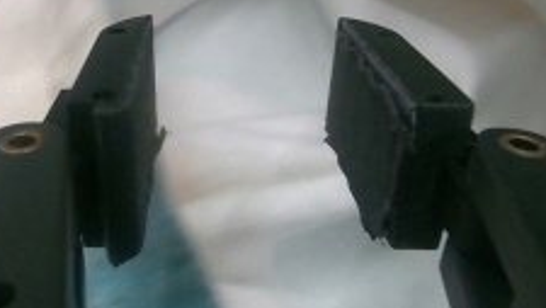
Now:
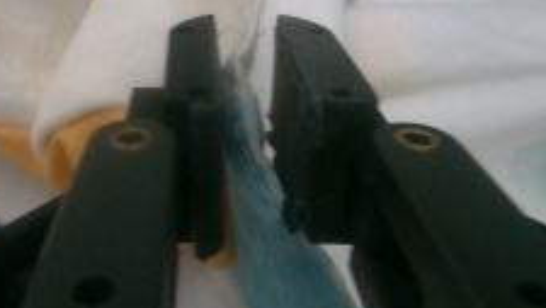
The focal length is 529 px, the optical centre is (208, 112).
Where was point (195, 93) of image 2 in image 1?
on the gripper
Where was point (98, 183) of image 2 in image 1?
on the gripper
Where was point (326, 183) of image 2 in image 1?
on the gripper
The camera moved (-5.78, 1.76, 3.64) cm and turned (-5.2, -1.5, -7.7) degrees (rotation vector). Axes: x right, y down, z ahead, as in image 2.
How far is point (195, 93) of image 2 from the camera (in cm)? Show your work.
Match in image 1: it moves with the camera, so can't triangulate
Depth ~ 8.7 cm
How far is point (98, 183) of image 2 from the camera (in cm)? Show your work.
Match in image 1: it moves with the camera, so can't triangulate
Depth ~ 6.8 cm
